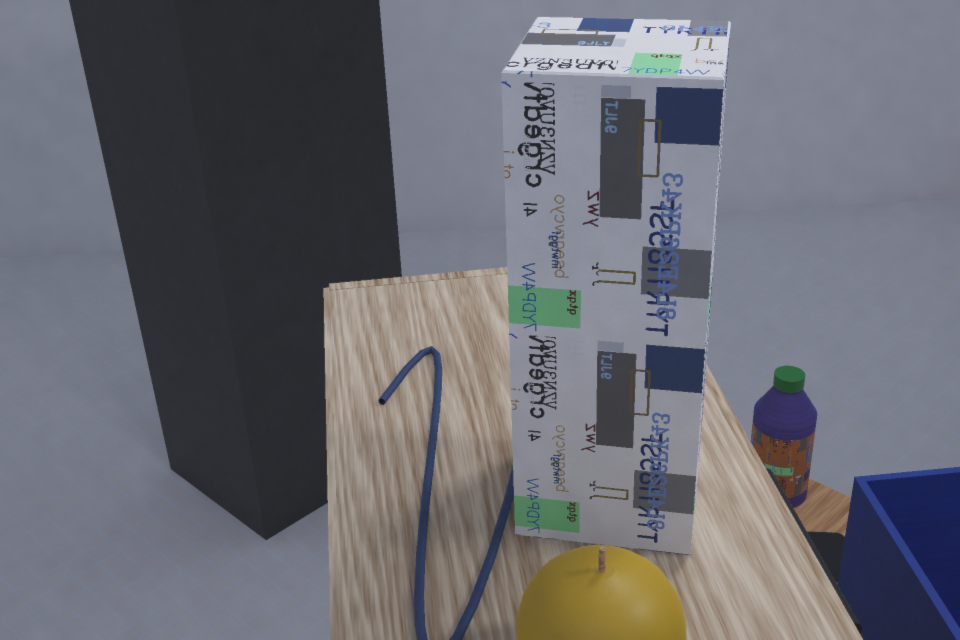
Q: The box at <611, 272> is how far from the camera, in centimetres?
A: The depth of the box at <611, 272> is 43.1 centimeters.
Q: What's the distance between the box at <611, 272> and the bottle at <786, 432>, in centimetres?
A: The distance from the box at <611, 272> to the bottle at <786, 432> is 75.4 centimeters.
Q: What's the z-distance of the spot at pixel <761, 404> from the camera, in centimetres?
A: From the viewpoint of this photo, the spot at pixel <761, 404> is 114.8 centimeters away.
